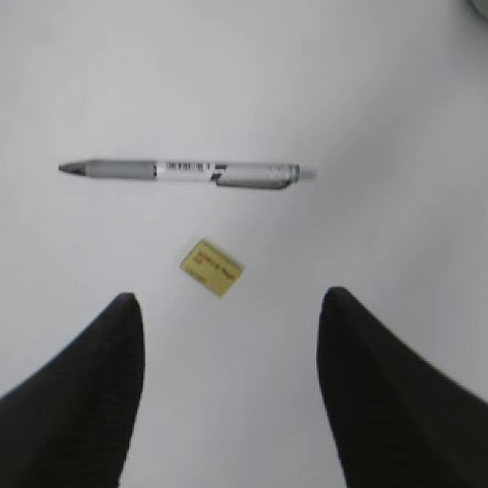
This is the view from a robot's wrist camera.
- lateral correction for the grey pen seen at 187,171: Left
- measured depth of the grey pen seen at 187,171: 0.284 metres
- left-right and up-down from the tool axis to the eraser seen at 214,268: 0.009 metres to the left, then 0.074 metres down
